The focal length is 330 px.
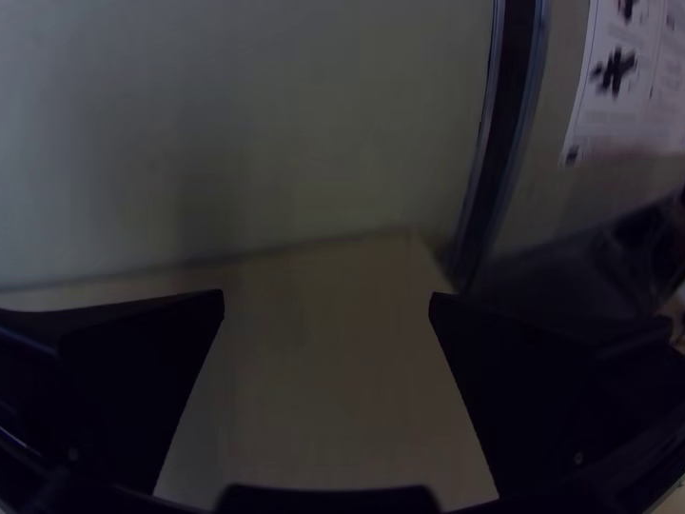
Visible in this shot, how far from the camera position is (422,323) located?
1.371ft

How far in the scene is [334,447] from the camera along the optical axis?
1.009ft

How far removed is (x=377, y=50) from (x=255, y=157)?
21.1 centimetres

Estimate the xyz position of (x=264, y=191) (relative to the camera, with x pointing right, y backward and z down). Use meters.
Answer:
(-0.111, -0.446, -0.091)

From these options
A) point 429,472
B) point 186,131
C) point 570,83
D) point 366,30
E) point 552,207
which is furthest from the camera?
point 552,207

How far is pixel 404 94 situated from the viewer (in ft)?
1.287

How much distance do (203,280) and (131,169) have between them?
0.196 m

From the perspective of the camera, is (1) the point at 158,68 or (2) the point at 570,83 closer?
(1) the point at 158,68

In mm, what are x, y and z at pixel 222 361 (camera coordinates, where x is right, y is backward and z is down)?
(-148, -376, 134)

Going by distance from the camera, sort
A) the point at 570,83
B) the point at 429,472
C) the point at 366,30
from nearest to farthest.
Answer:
1. the point at 429,472
2. the point at 366,30
3. the point at 570,83

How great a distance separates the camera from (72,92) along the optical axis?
0.268 meters

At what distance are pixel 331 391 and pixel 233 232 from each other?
0.909ft

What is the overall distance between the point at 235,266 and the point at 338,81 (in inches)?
12.17

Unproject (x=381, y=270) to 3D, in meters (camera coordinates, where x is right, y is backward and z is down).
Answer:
(0.058, -0.483, 0.021)

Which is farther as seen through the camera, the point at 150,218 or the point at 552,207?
the point at 552,207

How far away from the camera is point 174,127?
34.7 centimetres

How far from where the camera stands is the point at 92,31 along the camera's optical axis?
0.747ft

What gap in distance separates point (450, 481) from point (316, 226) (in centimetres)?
40.6

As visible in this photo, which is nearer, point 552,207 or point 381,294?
point 381,294

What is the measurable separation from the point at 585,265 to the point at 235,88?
2095 mm

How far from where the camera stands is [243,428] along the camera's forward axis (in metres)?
0.318

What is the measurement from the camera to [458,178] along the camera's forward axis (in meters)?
0.517

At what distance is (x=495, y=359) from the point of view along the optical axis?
74 mm
